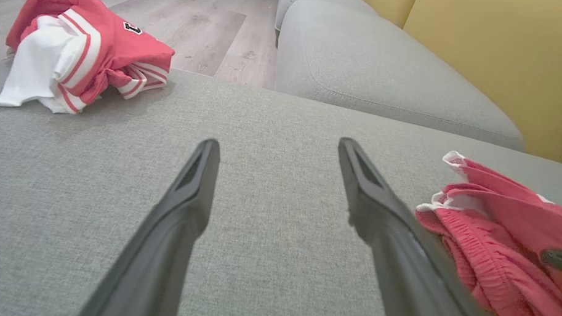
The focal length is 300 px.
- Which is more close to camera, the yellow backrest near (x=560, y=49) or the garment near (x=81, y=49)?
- The garment
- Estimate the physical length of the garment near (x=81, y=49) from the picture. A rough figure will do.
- Approx. 207 millimeters
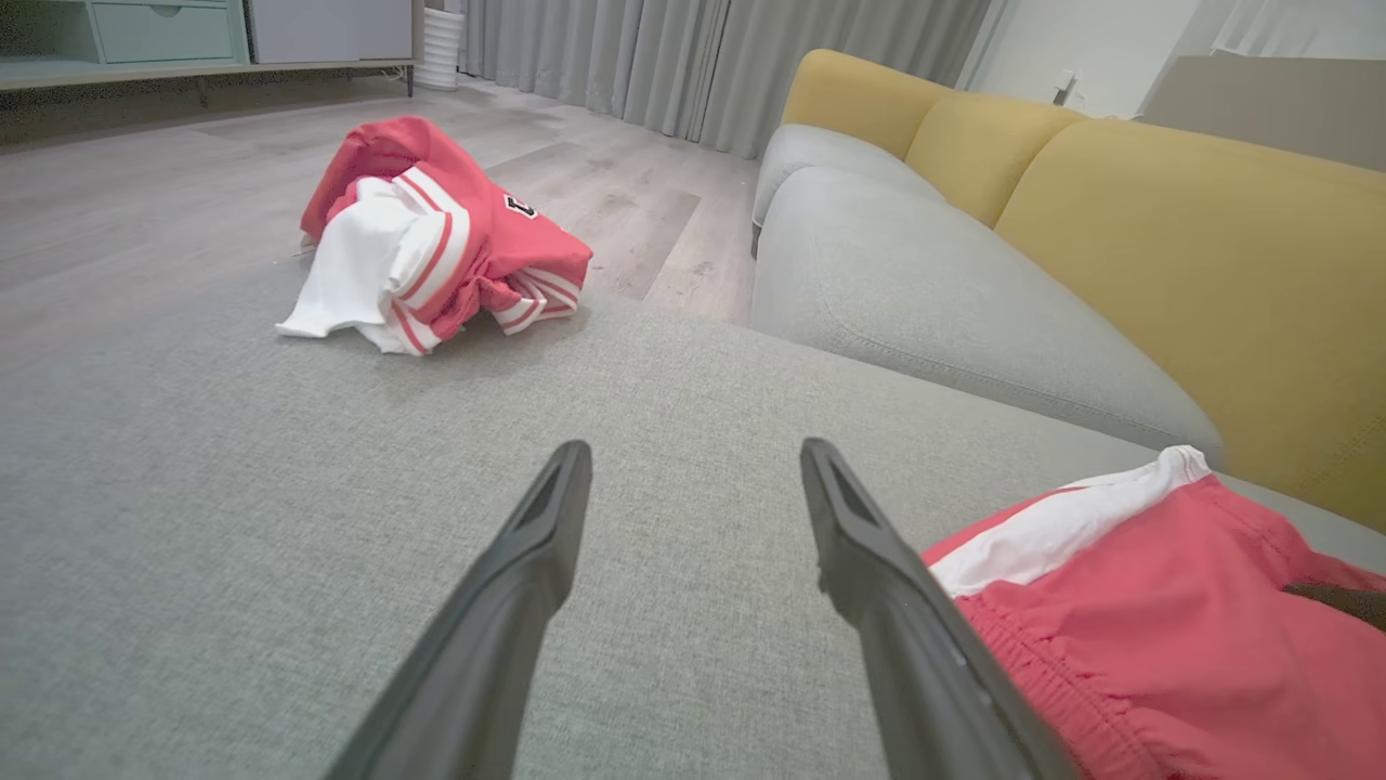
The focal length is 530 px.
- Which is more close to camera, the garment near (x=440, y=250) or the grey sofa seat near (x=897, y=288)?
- The garment
